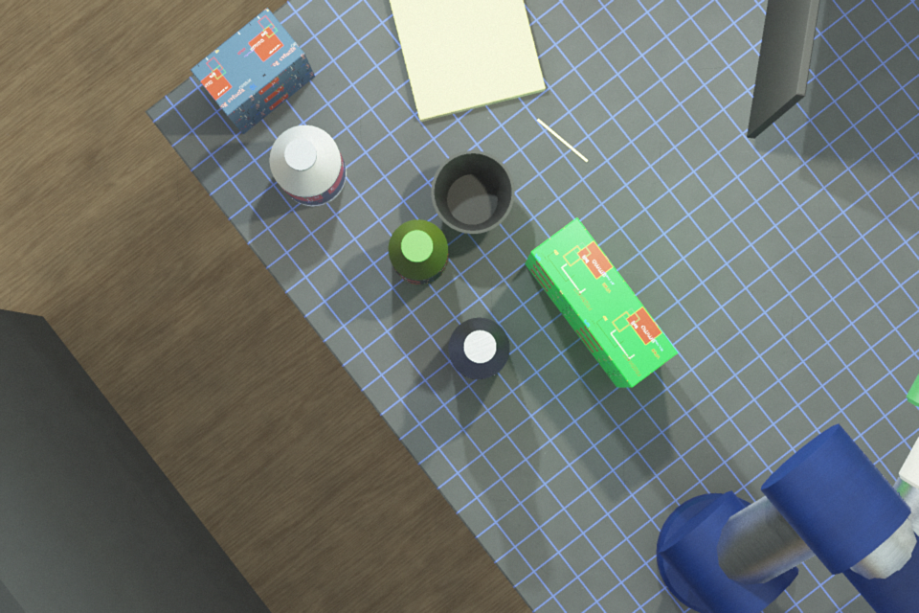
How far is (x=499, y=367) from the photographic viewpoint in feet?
7.532

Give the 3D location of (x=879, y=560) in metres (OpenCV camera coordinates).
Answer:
(0.386, 0.234, 2.178)

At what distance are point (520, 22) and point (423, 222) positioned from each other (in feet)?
0.858

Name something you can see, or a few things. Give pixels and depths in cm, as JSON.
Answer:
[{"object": "box", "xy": [599, 306], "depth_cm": 223.3}, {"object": "bottle", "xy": [307, 165], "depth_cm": 224.9}]

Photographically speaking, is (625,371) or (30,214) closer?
(625,371)

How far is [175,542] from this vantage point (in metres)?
2.958

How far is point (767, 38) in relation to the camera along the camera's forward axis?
2.308 metres

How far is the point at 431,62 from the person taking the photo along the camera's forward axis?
2.432 meters

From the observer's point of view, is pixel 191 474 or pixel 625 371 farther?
pixel 191 474

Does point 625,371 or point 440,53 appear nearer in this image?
point 625,371

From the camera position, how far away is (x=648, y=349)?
87.85 inches

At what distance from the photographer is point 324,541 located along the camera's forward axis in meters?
3.302

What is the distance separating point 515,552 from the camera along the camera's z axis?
2436 millimetres

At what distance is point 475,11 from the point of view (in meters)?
2.434

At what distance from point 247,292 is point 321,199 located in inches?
37.16

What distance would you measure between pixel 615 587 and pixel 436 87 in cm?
54.6

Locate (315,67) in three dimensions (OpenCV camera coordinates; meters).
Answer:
(-0.149, -0.248, 2.453)

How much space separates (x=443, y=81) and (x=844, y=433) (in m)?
0.576
